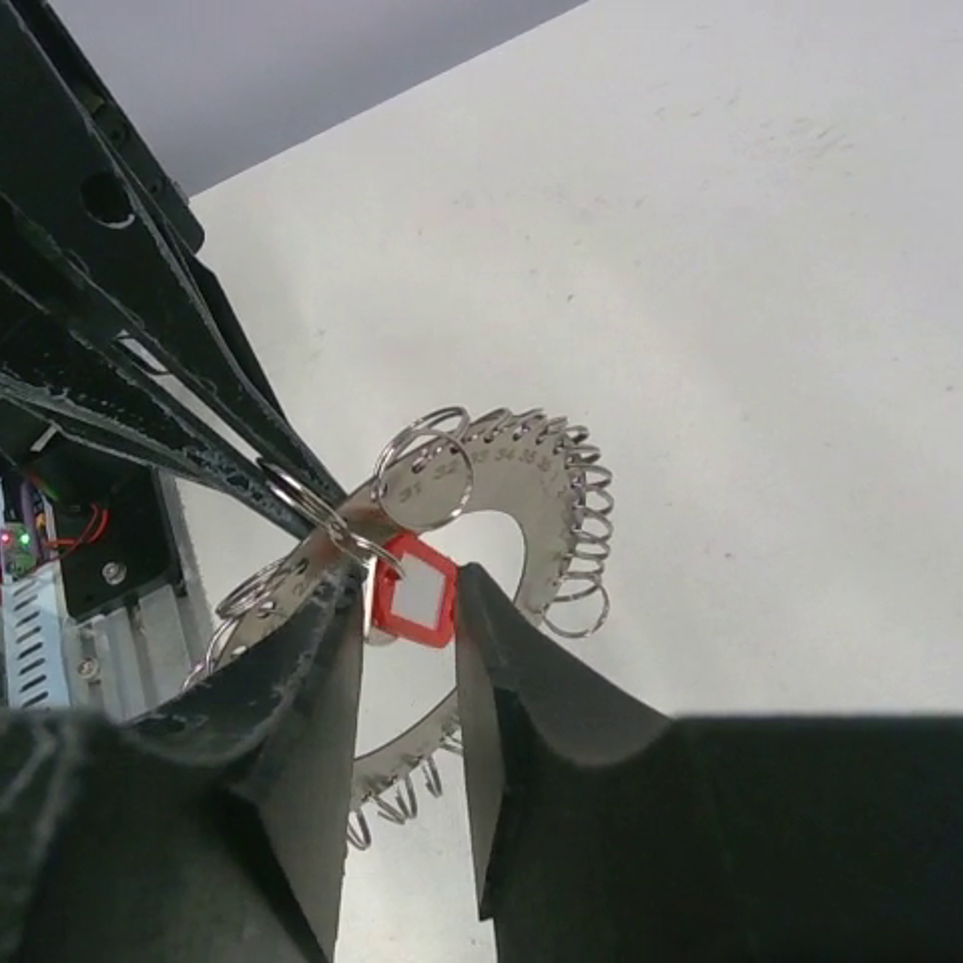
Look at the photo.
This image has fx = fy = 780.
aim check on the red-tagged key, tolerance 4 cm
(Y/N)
Y
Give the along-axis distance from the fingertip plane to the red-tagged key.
0.9 cm
